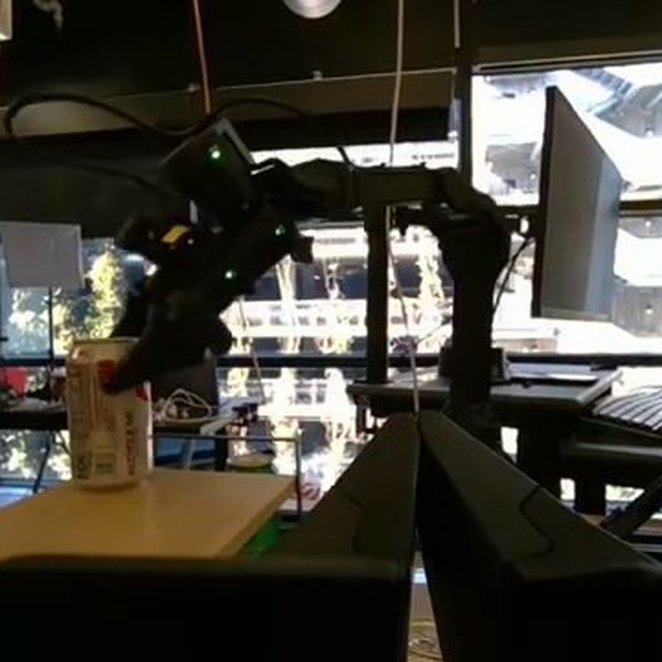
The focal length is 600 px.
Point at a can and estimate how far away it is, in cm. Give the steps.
Location: (111, 458)
Edges: (105, 341), (113, 486)
Span in pixels = sqrt((113 - 105)^2 + (486 - 341)^2) = 145 px
Actual span ≈ 11.9 cm
Distance from the camera = focal length * actual span / span in pixels = 600 * 11.9 / 145 = 49.2 cm
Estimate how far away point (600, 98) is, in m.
3.046
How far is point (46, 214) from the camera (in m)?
3.473
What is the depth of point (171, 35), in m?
3.296
